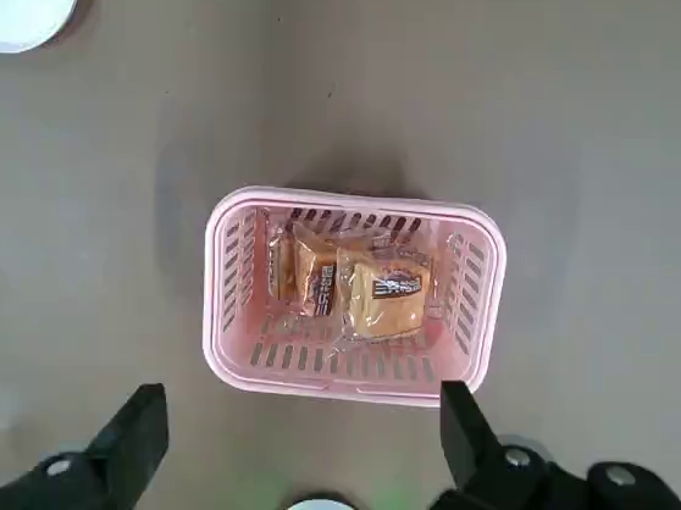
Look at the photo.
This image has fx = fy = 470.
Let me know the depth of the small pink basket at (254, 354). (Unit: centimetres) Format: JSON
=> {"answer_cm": 50.6}
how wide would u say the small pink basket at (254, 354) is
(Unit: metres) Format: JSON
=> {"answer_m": 0.272}
